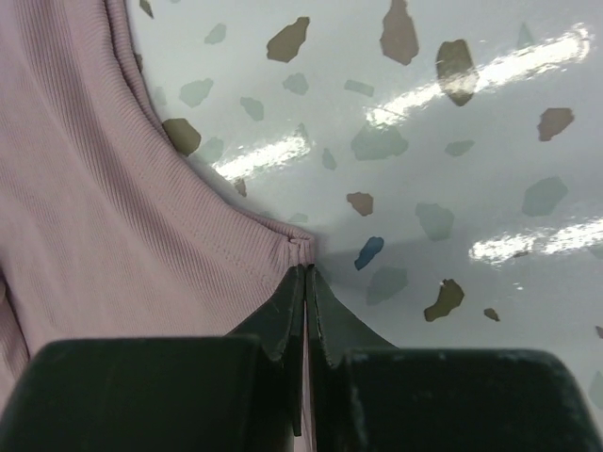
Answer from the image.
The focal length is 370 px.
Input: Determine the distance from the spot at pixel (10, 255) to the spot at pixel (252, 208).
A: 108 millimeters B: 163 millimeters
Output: B
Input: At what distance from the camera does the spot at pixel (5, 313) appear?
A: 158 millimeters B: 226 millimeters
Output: B
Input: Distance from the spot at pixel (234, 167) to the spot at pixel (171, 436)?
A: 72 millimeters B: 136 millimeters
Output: B
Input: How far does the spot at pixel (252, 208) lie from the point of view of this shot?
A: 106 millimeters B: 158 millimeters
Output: B
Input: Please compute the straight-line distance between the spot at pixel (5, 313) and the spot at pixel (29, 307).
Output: 18 millimeters.
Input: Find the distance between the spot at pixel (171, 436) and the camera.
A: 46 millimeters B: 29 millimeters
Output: B
